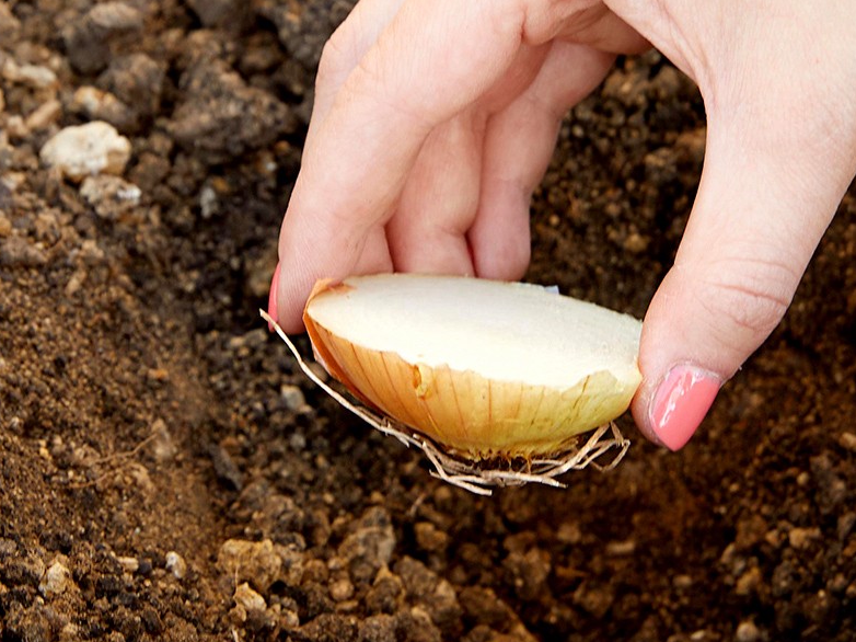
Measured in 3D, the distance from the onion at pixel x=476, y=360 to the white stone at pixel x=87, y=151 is 0.107m.
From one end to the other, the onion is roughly 0.063m.
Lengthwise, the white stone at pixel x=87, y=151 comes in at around 0.020m.
